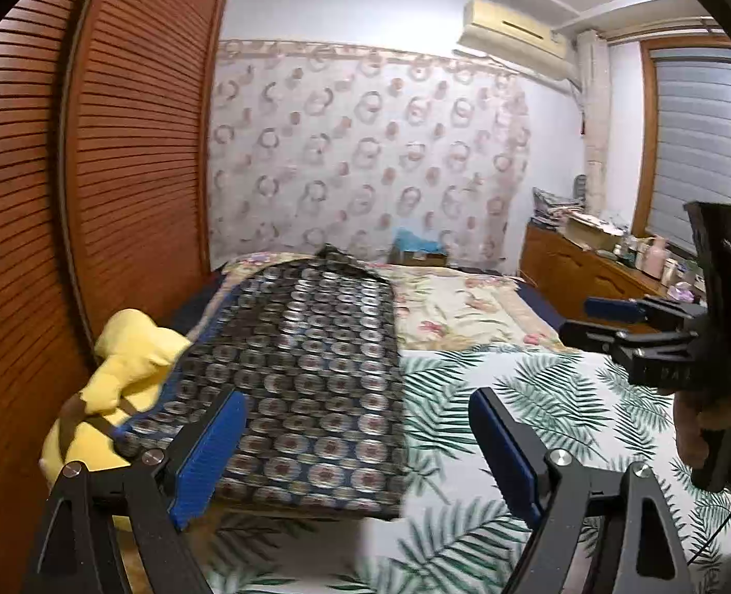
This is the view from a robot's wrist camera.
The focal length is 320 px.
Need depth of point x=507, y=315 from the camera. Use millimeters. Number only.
1178

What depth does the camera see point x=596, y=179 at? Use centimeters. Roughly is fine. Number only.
172

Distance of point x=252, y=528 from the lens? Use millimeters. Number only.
169

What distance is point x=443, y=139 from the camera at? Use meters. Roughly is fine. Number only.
1.91

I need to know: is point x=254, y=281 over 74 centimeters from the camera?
no

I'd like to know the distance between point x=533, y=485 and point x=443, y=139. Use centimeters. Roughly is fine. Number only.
221

